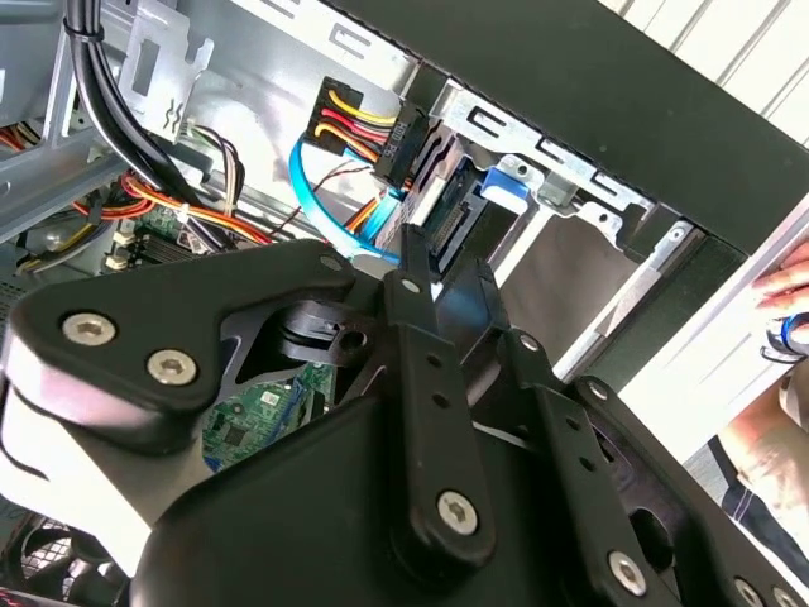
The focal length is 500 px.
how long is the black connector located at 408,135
23 mm.
